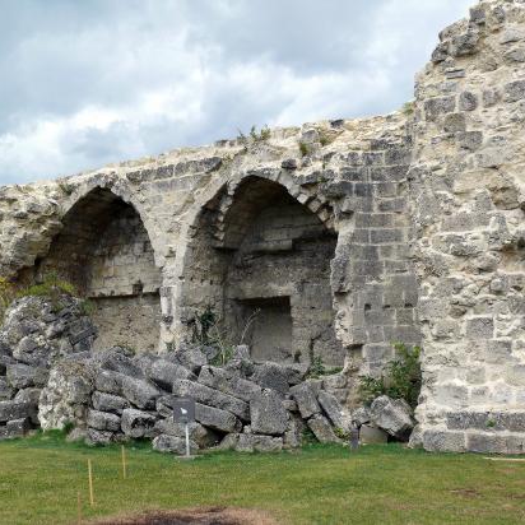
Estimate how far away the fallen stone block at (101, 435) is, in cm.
991.0
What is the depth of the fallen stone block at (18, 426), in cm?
1110.2
